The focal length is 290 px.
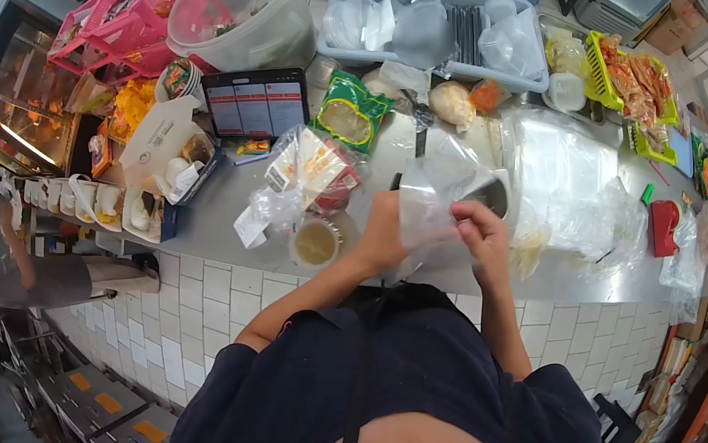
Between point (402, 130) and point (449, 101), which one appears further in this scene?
point (402, 130)

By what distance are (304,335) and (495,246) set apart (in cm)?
22.6

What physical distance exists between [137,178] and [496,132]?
876 millimetres

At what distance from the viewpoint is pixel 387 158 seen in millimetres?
577

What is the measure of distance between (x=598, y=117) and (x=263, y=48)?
0.810m

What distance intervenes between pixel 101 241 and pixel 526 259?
2.212 meters

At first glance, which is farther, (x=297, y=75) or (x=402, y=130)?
(x=402, y=130)

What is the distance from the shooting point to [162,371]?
1708 millimetres

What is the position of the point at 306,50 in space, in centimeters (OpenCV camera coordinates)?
(-10.8, -39.0, 57.4)

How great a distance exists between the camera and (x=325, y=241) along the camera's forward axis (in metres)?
0.497

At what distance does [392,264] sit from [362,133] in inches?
13.86

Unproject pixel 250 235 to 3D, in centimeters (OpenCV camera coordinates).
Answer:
(-21.3, 3.0, 57.1)

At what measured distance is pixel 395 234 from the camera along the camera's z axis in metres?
0.284

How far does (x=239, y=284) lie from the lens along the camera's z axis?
5.130 feet

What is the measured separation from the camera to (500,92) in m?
0.510

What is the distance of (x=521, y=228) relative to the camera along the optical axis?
51.2 centimetres

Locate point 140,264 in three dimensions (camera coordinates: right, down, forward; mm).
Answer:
(-1538, 336, 1664)

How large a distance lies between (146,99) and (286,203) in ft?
2.069

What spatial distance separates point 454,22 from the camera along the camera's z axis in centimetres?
55.2

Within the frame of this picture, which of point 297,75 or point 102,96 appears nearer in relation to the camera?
point 297,75

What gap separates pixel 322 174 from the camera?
1.589ft
